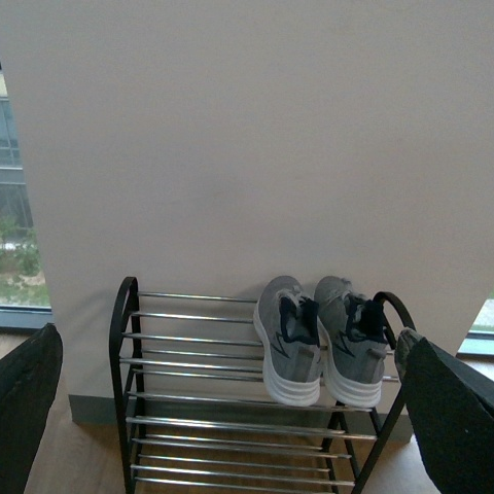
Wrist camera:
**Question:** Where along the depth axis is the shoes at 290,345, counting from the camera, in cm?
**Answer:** 57cm.

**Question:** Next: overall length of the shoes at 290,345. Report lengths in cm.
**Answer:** 21cm.

